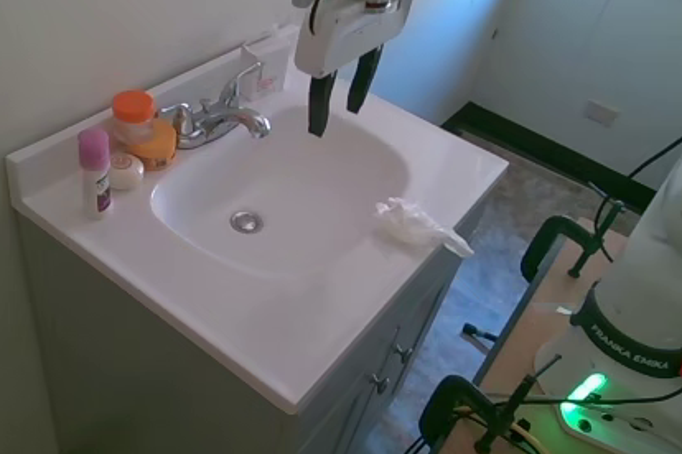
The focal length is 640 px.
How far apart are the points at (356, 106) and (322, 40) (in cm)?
19.1
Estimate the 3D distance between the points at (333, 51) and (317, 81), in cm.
5.7
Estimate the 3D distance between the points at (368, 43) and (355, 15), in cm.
6.4
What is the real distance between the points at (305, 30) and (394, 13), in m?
0.154
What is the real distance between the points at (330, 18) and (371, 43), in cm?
11.5
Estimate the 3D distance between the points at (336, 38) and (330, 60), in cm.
2.3
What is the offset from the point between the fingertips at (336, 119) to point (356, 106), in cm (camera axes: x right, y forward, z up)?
2.8, 2.2, 2.1
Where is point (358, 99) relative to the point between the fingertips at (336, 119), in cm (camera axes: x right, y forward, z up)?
3.0, 1.5, 2.8
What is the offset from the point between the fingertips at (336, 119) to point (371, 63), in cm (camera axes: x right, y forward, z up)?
4.1, -2.1, 6.7
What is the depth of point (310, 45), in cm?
67.8
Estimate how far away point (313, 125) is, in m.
0.791
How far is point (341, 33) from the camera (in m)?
0.692
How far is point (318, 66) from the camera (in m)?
0.684
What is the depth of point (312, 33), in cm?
67.2
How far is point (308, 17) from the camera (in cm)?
66.9
